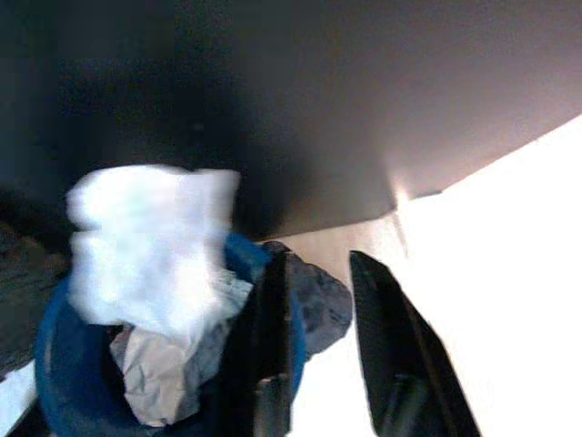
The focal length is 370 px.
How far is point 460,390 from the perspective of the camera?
71 mm

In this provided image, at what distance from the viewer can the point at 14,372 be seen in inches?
23.91

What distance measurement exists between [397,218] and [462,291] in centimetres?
21.0

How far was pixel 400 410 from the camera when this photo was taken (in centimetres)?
7.3

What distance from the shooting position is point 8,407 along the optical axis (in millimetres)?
602

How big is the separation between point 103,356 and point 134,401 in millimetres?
78

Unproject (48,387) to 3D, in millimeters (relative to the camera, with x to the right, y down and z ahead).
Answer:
(-279, 203, 420)

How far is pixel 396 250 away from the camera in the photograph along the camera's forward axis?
2.601 feet

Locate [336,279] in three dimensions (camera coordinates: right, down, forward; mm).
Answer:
(89, 131, 705)

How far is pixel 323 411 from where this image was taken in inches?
25.93

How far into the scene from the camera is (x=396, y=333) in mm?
78

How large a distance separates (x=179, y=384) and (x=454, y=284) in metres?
0.59

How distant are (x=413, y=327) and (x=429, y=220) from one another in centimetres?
81.5

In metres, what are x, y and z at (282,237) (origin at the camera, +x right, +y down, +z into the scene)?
(-0.017, 0.053, 0.767)

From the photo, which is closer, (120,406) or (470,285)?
(120,406)

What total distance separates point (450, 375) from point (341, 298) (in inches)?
24.17

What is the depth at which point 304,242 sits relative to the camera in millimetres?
766

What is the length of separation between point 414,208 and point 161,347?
0.60 metres

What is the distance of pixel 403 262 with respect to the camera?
2.577ft

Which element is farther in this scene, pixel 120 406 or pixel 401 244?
pixel 401 244
